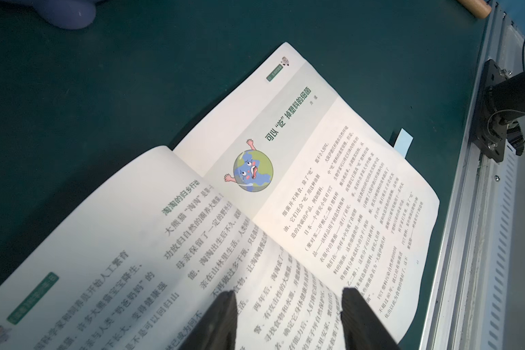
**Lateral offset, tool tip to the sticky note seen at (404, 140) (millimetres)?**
Estimate: 139 millimetres to the right.

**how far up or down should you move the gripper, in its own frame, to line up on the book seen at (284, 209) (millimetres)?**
Move 40 millimetres down.

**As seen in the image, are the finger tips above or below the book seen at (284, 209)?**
The finger tips appear below the book seen at (284, 209) in the image.

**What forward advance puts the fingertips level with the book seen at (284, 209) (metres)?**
That'd be 0.091 metres.

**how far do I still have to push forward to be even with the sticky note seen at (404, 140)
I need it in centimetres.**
About 19.4 centimetres.

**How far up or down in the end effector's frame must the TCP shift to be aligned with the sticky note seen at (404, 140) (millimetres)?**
It's 27 millimetres down.

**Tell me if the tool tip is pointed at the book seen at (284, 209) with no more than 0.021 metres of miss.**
no

